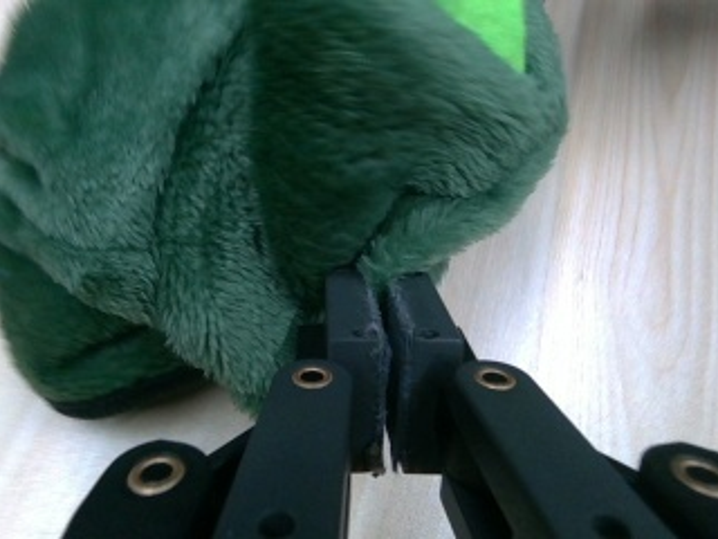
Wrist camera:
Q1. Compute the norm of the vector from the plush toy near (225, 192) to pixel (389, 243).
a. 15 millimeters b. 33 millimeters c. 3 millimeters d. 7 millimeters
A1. b

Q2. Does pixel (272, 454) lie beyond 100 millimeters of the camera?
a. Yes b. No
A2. b

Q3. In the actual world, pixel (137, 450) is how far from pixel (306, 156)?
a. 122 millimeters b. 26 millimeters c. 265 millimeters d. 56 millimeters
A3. d

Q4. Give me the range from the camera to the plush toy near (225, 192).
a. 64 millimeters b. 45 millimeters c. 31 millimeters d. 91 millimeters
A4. d

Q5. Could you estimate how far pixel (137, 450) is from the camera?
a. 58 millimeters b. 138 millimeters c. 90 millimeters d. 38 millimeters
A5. a

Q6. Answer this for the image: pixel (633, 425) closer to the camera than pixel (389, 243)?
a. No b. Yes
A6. a

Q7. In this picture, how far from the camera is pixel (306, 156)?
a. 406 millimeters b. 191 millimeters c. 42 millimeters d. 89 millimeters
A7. d

